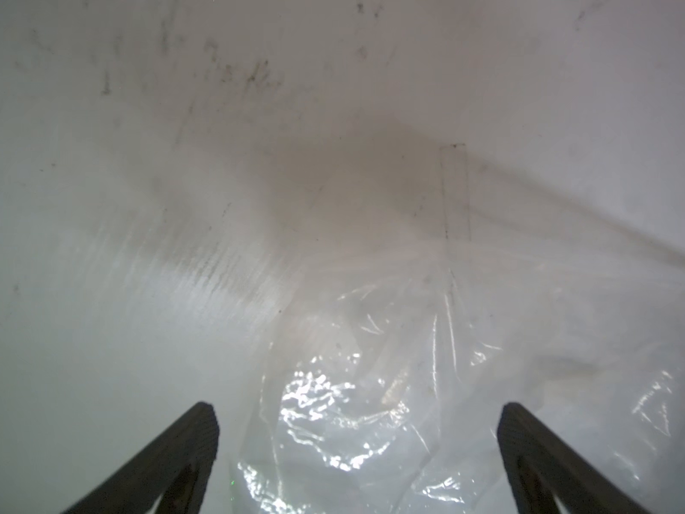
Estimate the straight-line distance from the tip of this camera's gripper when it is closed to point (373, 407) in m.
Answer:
0.07

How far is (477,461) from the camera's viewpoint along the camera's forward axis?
0.18m

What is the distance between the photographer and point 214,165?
4.68 inches

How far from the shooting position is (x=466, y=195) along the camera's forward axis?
13.0cm

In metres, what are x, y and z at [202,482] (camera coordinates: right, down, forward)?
(-0.042, 0.064, 0.089)

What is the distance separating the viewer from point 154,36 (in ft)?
0.34

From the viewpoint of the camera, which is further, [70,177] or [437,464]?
[437,464]

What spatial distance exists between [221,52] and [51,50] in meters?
0.06

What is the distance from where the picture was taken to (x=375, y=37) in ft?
0.36

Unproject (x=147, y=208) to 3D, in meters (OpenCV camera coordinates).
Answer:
(-0.079, -0.019, 0.121)

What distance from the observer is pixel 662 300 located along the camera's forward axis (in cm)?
15.6

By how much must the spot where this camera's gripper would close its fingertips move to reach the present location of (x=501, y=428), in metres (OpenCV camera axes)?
(0.048, 0.002, -0.002)

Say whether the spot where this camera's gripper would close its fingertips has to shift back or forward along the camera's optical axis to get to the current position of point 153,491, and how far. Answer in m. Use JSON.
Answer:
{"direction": "back", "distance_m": 0.025}

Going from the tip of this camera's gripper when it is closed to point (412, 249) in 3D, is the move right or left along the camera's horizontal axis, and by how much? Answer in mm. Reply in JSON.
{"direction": "right", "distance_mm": 29}

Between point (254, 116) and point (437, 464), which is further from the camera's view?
point (437, 464)

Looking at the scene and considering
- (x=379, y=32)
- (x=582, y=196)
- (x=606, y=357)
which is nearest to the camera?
(x=379, y=32)

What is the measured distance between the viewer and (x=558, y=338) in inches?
6.20

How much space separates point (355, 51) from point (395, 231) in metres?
0.07

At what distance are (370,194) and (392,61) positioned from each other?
0.161 feet

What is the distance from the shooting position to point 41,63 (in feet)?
0.34

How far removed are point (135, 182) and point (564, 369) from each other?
0.24 m

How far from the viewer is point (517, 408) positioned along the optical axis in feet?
0.28

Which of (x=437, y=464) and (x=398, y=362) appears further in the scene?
(x=437, y=464)

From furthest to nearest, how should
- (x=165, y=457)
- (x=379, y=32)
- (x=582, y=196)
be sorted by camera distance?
(x=582, y=196) → (x=379, y=32) → (x=165, y=457)

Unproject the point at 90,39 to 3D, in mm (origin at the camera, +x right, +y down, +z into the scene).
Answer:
(-87, -70, 104)

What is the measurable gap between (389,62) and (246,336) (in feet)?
0.42

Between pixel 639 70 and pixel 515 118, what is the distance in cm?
6.0
